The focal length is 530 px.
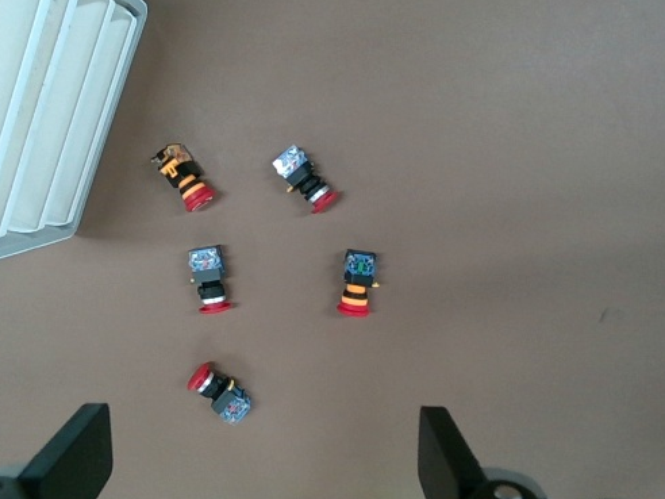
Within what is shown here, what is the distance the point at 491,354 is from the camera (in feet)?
2.166

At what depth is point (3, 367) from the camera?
64.4cm

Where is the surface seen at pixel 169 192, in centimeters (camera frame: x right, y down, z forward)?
(-19.5, -6.8, 61.5)

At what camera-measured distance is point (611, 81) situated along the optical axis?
0.611 meters

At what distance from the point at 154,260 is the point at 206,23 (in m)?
0.285

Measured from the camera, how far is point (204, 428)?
26.20 inches

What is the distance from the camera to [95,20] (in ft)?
1.617

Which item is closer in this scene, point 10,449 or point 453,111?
point 453,111

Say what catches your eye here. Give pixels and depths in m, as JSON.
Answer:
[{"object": "red-capped buttons", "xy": [225, 396], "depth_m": 0.634}]

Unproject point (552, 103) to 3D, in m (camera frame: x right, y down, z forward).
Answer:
(0.251, -0.168, 0.613)

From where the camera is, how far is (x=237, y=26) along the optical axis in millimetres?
586

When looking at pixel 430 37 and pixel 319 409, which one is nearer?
pixel 430 37

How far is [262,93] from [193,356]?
33.2cm

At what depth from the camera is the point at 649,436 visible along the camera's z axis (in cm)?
68.4

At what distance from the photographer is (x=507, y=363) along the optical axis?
0.663 m

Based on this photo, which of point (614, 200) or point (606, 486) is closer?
point (614, 200)

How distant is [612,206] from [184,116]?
1.689 feet

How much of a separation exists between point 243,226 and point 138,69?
22.0cm
